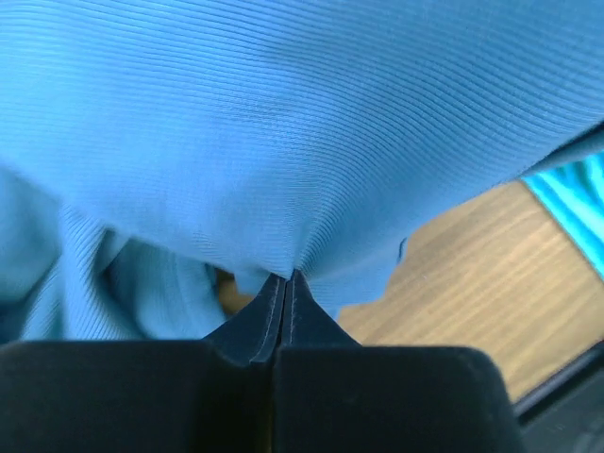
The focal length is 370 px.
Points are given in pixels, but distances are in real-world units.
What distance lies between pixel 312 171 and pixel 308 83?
2.6 centimetres

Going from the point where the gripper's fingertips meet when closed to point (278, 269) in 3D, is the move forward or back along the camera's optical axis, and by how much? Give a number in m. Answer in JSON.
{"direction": "back", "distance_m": 0.021}

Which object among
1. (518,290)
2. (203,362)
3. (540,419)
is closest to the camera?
(203,362)

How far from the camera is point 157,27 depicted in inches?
3.62

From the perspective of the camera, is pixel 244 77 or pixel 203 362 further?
pixel 244 77

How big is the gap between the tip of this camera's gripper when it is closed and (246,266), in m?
0.023

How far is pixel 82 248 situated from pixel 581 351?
1.046 feet

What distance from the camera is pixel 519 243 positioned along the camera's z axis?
22.9 cm

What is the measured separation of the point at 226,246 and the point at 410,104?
73mm

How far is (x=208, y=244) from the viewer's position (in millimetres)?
124

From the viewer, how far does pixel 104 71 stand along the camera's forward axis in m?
0.095

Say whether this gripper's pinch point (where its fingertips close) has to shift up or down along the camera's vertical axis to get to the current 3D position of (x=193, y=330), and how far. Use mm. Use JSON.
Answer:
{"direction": "down", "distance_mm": 26}

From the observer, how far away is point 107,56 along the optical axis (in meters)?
0.094

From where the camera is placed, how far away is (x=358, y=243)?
132 millimetres

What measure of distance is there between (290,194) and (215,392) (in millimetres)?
81

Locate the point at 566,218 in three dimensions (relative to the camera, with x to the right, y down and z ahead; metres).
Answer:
(0.160, -0.008, 0.223)

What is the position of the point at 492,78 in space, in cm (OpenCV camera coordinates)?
(4.9, -3.9, 9.5)

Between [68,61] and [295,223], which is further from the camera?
[295,223]

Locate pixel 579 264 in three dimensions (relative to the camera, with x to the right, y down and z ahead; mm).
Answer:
(184, 22, 243)

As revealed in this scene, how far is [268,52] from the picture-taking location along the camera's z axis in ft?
0.320

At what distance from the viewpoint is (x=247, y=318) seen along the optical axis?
0.307ft

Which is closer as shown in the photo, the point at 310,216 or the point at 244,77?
the point at 244,77

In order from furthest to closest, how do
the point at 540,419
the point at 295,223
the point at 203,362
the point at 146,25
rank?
1. the point at 540,419
2. the point at 295,223
3. the point at 146,25
4. the point at 203,362

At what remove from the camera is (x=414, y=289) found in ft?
0.727

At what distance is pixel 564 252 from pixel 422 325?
107 mm

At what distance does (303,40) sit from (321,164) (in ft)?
0.115

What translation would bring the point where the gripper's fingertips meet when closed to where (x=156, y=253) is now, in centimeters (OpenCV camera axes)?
(-5.8, -0.9, 1.1)
